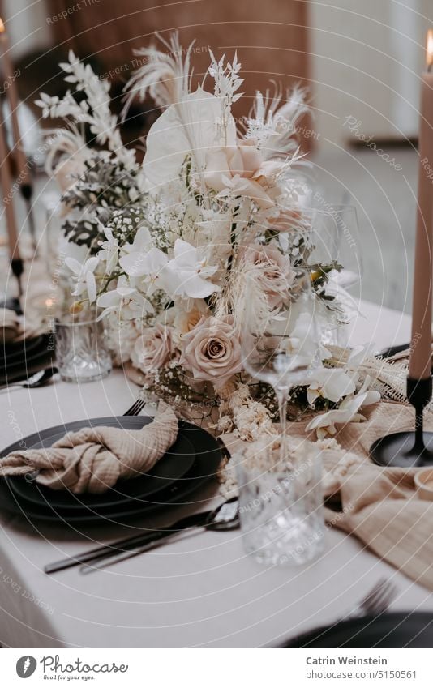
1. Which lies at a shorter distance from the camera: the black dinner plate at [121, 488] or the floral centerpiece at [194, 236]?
Looks like the black dinner plate.
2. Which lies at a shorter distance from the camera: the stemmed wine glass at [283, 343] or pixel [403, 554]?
Looks like pixel [403, 554].
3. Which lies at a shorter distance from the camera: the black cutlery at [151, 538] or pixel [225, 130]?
Looks like the black cutlery at [151, 538].
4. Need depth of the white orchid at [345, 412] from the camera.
1147mm or so.
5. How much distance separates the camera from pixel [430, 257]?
The camera is 1026mm from pixel [430, 257].
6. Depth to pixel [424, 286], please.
It's 1025mm away.
